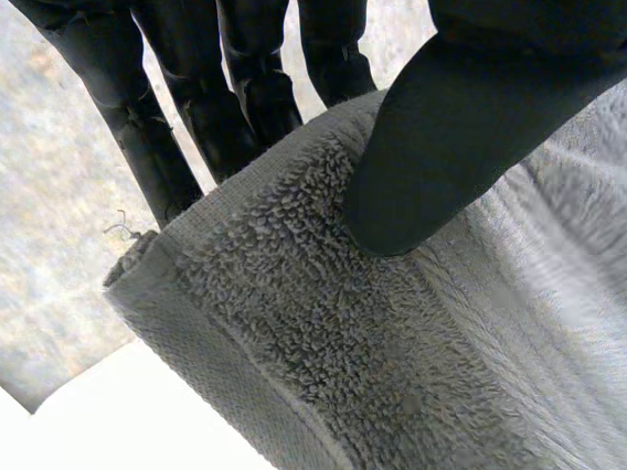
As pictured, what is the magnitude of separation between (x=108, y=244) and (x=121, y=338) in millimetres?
161

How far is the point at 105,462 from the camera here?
49.2 cm

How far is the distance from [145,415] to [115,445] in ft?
0.145

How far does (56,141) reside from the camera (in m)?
0.596

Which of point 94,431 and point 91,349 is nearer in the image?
point 94,431

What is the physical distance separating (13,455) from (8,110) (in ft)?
1.508

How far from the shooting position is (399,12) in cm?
73.7

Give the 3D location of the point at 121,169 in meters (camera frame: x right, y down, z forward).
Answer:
(-0.282, -0.097, 0.637)

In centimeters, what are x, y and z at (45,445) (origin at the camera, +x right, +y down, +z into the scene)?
(-35.8, 28.1, 57.1)

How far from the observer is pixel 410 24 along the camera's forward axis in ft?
2.463

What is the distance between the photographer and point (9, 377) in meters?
0.652

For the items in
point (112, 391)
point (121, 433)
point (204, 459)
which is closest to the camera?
point (204, 459)

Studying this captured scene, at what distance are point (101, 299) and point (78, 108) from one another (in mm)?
286

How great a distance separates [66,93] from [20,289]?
0.953 feet

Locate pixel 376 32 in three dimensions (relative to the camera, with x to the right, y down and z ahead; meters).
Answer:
(0.107, -0.342, 0.732)

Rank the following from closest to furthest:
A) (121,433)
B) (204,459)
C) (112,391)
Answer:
(204,459) < (121,433) < (112,391)

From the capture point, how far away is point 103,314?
0.682m

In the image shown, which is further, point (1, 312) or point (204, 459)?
point (1, 312)

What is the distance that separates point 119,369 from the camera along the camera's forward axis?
2.145ft

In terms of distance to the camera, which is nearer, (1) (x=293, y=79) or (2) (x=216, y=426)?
(2) (x=216, y=426)

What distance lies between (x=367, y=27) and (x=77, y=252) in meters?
0.582

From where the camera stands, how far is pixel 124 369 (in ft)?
2.124

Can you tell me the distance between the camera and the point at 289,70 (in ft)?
2.275
